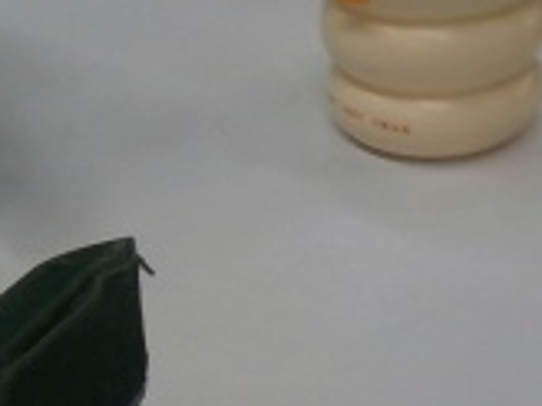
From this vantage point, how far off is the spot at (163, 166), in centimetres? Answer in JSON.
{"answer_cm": 34.6}

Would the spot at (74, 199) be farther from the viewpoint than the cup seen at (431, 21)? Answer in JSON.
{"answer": true}

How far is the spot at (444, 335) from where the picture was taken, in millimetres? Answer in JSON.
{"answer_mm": 233}

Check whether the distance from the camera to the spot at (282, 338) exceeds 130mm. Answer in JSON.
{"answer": true}

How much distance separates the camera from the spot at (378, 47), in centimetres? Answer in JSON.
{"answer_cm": 29.4}

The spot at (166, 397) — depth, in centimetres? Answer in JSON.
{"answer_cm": 22.9}

